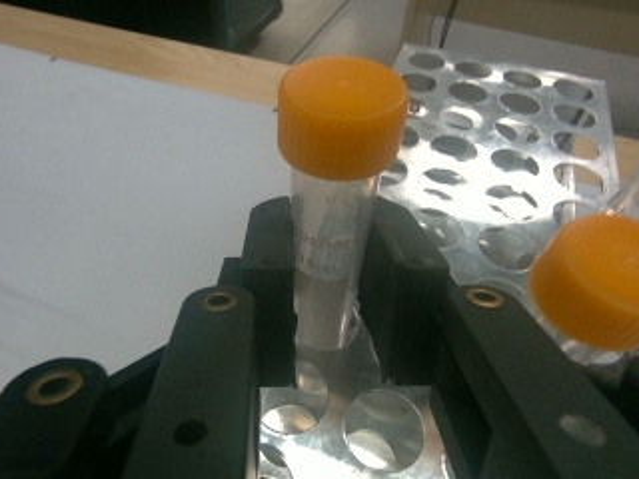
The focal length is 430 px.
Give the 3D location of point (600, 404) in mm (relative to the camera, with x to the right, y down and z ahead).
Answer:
(33, 19, 52)

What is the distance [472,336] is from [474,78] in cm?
18.3

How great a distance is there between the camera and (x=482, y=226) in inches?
5.84

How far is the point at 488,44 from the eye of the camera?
1510mm

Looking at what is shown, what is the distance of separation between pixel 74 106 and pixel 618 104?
1.96m

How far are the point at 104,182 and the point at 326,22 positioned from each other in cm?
207.3

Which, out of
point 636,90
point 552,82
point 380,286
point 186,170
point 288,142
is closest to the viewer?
point 288,142

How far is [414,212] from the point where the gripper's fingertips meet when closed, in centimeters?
5.1

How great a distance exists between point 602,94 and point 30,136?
0.33 meters

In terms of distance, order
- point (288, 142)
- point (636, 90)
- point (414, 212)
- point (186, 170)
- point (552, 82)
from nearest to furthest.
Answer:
point (288, 142), point (414, 212), point (552, 82), point (186, 170), point (636, 90)

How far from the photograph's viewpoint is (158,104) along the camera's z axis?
0.31 meters

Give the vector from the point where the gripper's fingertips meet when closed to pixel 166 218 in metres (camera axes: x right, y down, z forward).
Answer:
(-0.088, -0.020, 0.125)

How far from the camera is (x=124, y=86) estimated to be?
1.058 ft

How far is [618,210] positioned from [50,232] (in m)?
0.25

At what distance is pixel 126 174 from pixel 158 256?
71 millimetres

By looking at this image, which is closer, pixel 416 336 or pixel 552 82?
pixel 416 336

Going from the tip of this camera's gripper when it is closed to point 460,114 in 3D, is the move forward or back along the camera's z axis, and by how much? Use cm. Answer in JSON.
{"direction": "forward", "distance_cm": 8.0}

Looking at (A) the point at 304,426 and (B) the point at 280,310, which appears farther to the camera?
(A) the point at 304,426

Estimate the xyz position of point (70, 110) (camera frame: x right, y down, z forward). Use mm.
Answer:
(-177, -92, 297)

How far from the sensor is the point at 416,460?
98 mm

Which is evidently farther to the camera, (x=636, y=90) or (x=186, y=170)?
(x=636, y=90)

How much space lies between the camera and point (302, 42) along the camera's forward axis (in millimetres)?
1907

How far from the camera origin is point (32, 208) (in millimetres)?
235

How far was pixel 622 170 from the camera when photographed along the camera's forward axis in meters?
0.33

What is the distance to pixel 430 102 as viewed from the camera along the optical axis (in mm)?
197

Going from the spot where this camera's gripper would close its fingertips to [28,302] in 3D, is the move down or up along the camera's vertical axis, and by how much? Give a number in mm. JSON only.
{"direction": "down", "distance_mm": 21}

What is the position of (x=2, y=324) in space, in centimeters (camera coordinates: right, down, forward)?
(-14.5, 3.9, 18.8)
